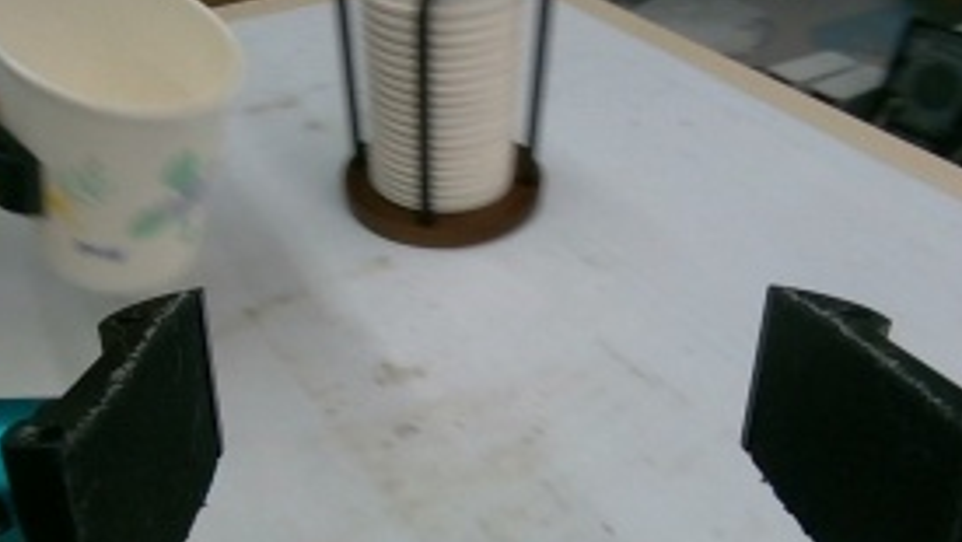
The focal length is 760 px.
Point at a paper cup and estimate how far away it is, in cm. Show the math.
Pixel: (110, 57)
Endpoints: (26, 144), (240, 66)
Span in the image = √((240 - 26)² + (144 - 66)²) = 228 px
True span ≈ 6.8 cm
Distance = focal length × true span / span in the image = 760 × 6.8 / 228 = 22.7 cm
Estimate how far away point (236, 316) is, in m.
0.339
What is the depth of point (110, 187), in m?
0.233
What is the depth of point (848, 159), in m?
0.439
